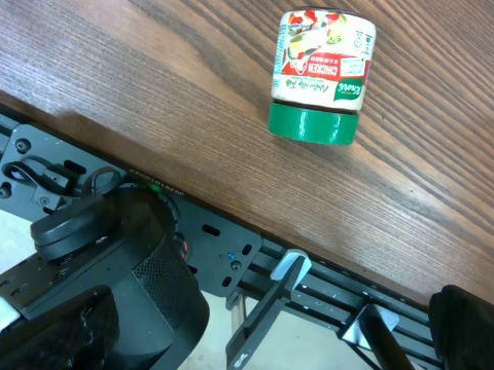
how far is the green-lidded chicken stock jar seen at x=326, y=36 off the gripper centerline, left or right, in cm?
3.0 centimeters to the right or so.
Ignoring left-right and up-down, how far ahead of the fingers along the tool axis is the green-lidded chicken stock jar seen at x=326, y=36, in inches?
Approx. 6.1 inches.
